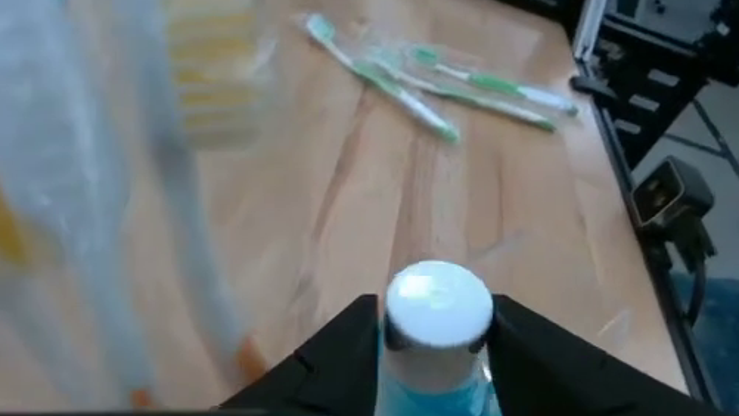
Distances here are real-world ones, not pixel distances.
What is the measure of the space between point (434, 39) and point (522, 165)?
203 millimetres

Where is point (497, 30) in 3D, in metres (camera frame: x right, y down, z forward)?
(0.158, -0.217, 0.587)

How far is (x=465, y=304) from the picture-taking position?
98mm

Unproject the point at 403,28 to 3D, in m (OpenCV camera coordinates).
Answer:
(0.036, -0.189, 0.512)

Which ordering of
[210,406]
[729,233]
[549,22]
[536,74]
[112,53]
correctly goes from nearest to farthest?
[210,406] → [112,53] → [536,74] → [549,22] → [729,233]

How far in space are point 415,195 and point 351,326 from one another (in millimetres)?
241

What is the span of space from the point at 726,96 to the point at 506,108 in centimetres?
364.1

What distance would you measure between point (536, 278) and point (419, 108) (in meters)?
0.171

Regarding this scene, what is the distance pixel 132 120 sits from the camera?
302 mm

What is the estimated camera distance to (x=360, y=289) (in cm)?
25.6

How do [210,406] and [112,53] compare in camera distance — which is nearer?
[210,406]

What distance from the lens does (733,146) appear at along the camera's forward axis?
2594 millimetres

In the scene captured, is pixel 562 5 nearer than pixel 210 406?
No

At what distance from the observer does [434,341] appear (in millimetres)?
92

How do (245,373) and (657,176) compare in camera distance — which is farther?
(657,176)

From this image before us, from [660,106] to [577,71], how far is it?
0.247 metres

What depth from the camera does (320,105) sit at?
369mm

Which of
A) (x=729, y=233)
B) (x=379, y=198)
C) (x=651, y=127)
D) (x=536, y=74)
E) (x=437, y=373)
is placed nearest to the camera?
(x=437, y=373)

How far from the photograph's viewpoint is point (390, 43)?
0.476 meters

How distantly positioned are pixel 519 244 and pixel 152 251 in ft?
0.730

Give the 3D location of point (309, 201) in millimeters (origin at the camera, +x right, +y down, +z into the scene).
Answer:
(-36, -4, 293)

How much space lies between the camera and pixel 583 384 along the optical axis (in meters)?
0.064

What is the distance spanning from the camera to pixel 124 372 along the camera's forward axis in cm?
19.5
